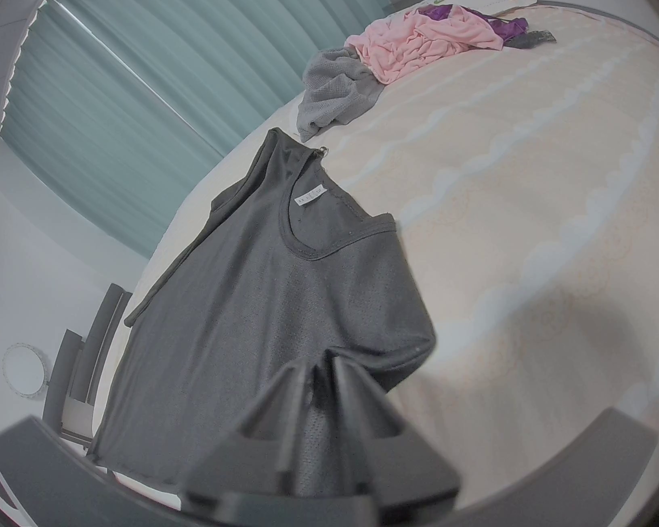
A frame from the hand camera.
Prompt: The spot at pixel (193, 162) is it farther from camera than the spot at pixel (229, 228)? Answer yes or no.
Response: yes

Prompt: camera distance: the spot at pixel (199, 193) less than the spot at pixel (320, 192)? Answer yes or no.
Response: no

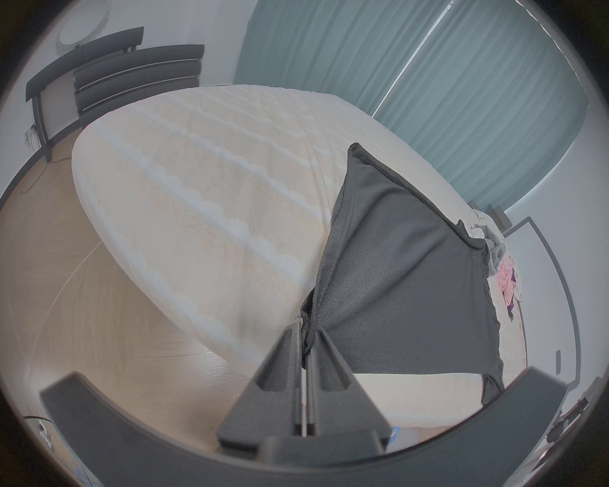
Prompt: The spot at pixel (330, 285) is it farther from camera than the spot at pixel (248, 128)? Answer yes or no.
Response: no

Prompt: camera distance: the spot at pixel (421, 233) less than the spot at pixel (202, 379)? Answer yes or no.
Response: yes

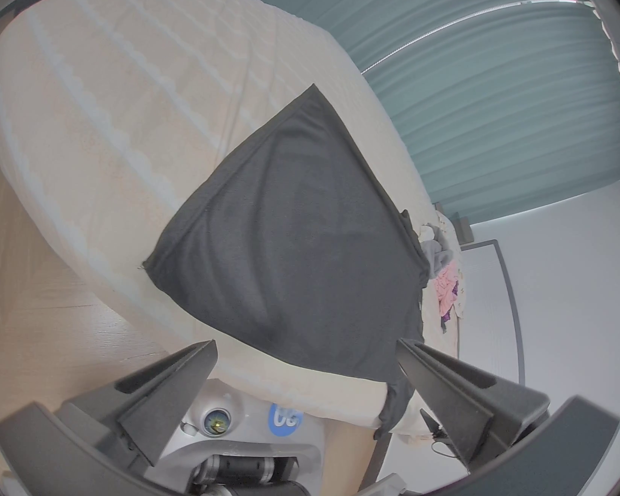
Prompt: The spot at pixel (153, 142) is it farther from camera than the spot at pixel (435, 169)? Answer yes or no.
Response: no

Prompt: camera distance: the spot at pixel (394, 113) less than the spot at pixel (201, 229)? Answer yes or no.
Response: no

